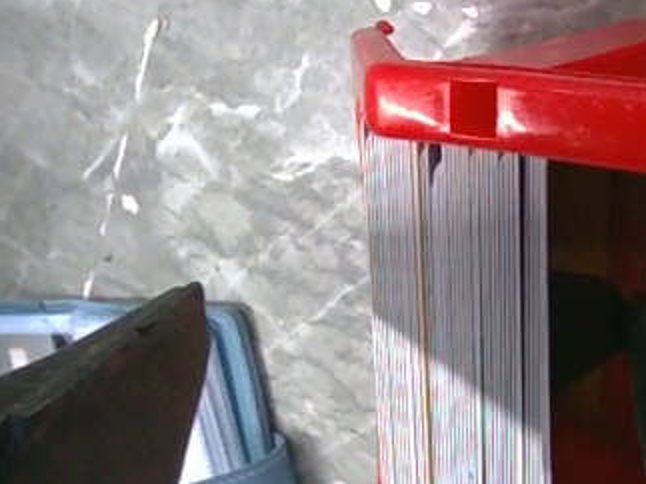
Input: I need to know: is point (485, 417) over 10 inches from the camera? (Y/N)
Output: N
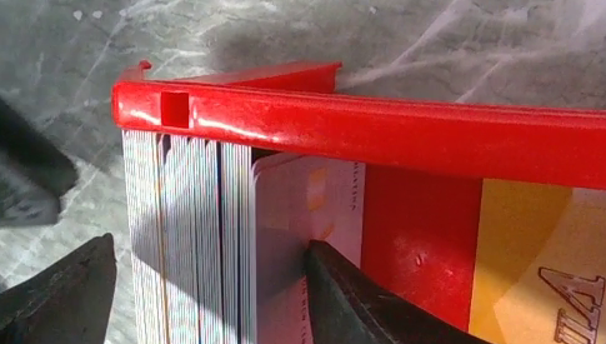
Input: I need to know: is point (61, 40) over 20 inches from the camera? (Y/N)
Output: N
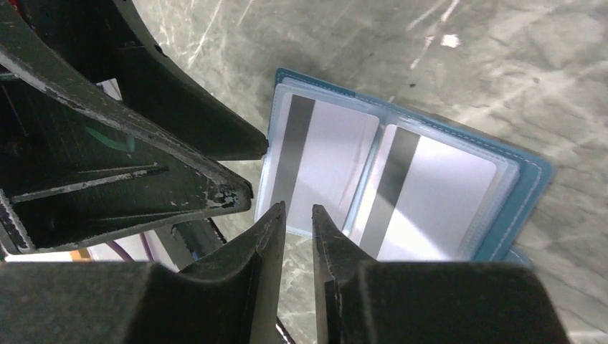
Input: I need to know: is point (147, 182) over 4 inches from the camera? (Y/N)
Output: Y
